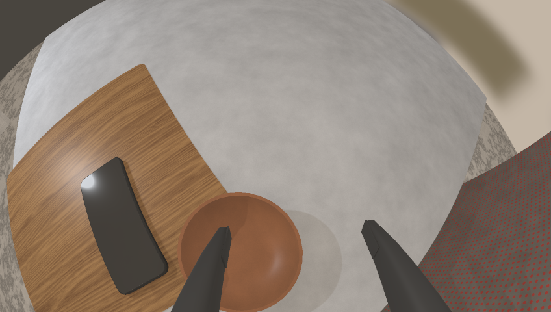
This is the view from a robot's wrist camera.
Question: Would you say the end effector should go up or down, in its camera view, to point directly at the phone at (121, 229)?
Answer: Looks like down.

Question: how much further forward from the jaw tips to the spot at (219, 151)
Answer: 5.2 inches ahead.

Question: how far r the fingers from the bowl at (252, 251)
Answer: 4.0 inches.

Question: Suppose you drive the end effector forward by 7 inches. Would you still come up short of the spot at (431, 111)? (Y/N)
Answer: Y

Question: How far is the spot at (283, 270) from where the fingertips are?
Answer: It's 3.6 inches.

